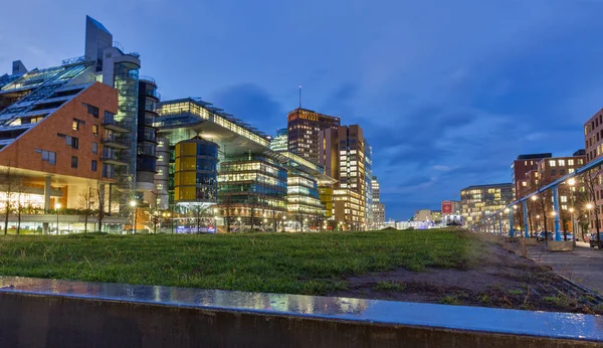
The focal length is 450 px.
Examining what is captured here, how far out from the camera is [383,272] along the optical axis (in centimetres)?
960

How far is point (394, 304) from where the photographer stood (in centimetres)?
456

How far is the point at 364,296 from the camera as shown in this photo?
6.70 m

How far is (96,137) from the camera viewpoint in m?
75.2

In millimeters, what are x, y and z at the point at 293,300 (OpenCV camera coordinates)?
(-82, 1376, 4902)

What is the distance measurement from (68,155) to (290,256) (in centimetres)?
6752

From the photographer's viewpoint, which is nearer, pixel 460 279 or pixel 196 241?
pixel 460 279

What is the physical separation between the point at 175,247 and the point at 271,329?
434 inches

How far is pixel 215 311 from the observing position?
4.55 metres

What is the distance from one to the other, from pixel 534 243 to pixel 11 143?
64.0 metres

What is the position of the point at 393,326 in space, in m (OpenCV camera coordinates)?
(0.80, 1.32, 3.89)

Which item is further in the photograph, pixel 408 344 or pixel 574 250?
pixel 574 250

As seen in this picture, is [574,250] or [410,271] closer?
[410,271]

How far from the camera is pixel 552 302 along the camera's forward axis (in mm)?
6699

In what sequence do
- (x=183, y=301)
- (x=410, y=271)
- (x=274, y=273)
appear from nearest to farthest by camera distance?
(x=183, y=301) → (x=274, y=273) → (x=410, y=271)

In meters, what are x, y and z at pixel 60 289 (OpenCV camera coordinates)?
(-3.05, 1.46, 5.69)

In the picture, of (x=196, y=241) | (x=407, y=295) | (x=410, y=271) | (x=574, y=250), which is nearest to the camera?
(x=407, y=295)

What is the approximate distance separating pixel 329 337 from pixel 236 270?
5.07m

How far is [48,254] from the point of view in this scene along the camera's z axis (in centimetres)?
1227

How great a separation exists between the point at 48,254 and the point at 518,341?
1228 cm

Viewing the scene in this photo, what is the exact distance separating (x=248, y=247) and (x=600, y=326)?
11583 mm

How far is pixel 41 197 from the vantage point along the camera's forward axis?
70.2 m

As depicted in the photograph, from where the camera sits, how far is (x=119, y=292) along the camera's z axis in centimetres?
545
